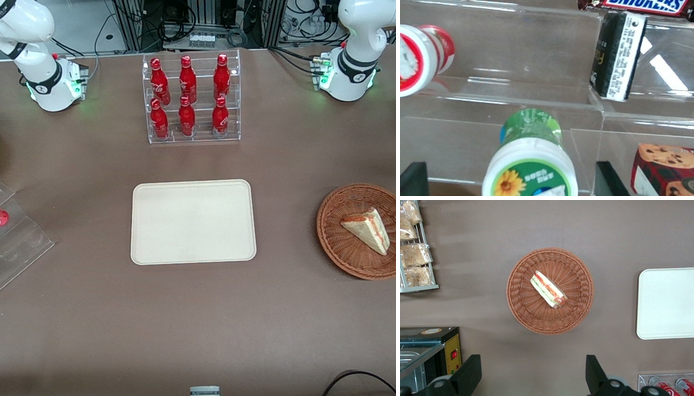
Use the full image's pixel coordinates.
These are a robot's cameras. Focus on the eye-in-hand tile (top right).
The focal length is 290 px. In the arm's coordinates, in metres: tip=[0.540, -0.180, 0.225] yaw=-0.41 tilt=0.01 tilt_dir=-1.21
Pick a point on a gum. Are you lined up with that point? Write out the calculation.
Gum: at (529, 179)
Going straight down, the gripper lands at: (513, 160)
Offset right in the picture ≈ 0.009 m
Offset up in the picture ≈ -0.010 m
Picture right, in the arm's axes = (cos(yaw), sin(yaw)) = (cos(-0.41), sin(-0.41)) = (0.917, -0.399)
Picture up, in the arm's axes = (-sin(yaw), cos(yaw)) = (0.399, 0.917)
Move = offset right * picture right + offset up * picture up = 0.009 * (0.917, -0.399) + (-0.010) * (0.399, 0.917) = (0.004, -0.013) m
New position = tip + move = (0.540, -0.180) + (0.004, -0.013) = (0.544, -0.193) m
Length of the move = sqrt(0.004^2 + (-0.013)^2) = 0.014 m
Lined up (within 0.02 m)? 0.014 < 0.02, so yes
